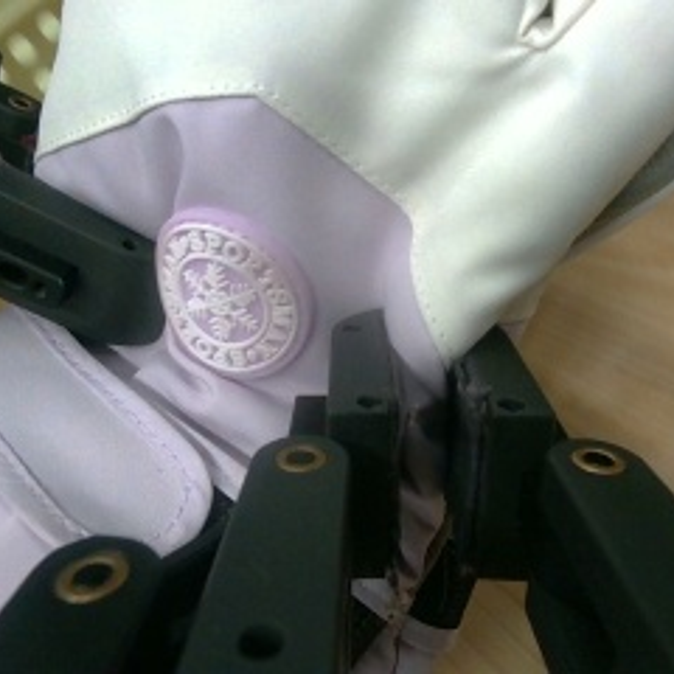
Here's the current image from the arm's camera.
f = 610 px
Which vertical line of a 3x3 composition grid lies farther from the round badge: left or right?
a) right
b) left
a
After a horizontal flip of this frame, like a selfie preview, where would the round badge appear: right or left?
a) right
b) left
a
